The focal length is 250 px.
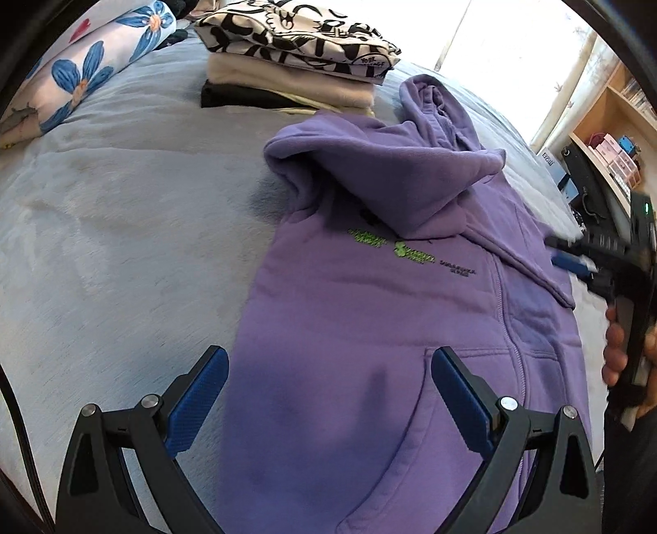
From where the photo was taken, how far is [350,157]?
16.2cm

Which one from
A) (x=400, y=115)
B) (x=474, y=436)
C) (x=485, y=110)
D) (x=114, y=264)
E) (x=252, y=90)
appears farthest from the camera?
(x=485, y=110)

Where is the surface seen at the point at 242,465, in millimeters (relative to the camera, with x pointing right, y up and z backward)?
(-46, -100, -104)

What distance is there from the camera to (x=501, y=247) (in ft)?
0.863

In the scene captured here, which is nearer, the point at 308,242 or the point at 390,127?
the point at 308,242

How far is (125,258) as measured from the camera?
5.77 inches

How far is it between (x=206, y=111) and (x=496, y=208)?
1.456 ft

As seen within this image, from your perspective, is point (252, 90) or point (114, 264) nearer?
point (114, 264)

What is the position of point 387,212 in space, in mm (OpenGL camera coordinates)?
(50, 55, -202)

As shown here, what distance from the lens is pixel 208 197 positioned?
7.71 inches

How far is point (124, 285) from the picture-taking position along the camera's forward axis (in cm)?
13.8

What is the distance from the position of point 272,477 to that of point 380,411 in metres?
0.076

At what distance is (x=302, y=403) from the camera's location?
0.130 meters

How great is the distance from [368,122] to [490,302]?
29.0cm

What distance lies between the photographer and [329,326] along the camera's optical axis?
0.160m

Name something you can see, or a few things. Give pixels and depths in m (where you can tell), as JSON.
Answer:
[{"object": "purple hoodie", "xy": [370, 312], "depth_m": 0.174}, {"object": "grey bed cover", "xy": [123, 230], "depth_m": 0.155}, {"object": "floral pillow", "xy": [82, 70]}]

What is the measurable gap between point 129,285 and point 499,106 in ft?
5.078

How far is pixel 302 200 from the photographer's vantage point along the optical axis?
190mm
